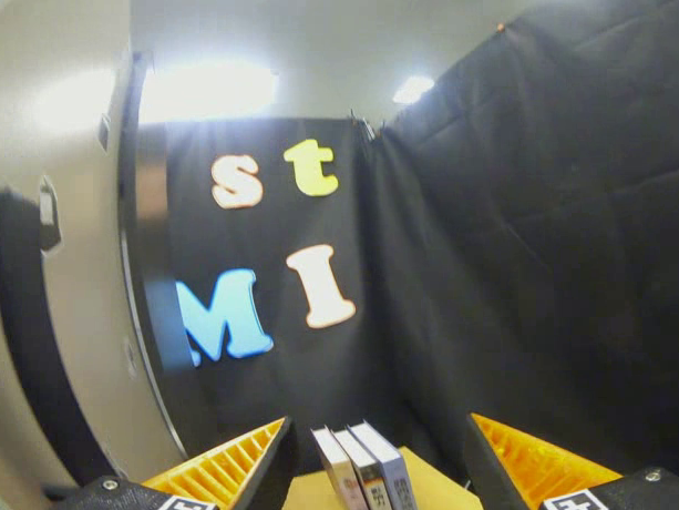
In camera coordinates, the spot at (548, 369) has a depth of 0.8 meters.
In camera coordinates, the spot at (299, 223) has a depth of 1.4 meters.
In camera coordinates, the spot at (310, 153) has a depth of 1.6 meters.
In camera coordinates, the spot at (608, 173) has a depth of 0.6 meters.
